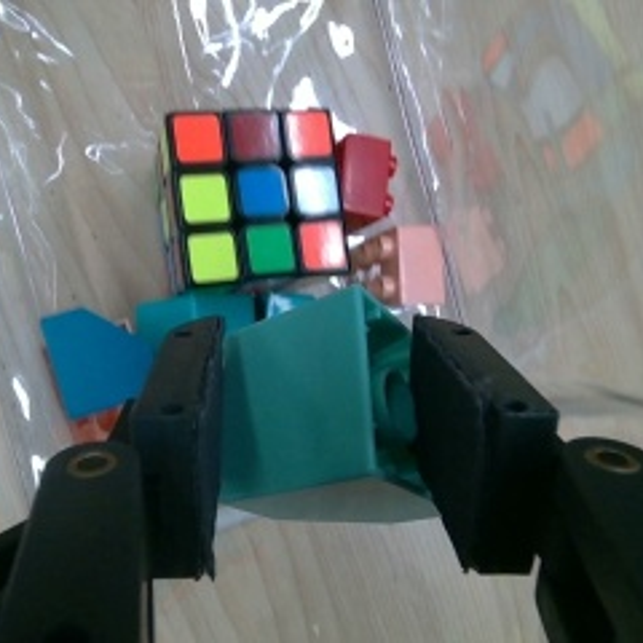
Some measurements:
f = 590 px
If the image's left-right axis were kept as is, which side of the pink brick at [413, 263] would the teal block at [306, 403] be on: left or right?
left

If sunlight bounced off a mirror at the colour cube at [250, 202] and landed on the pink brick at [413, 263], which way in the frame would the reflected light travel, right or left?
right

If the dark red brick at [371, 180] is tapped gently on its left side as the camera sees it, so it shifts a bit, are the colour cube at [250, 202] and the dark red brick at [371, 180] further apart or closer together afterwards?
further apart

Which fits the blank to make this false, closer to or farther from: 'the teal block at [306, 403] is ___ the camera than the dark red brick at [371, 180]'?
farther from

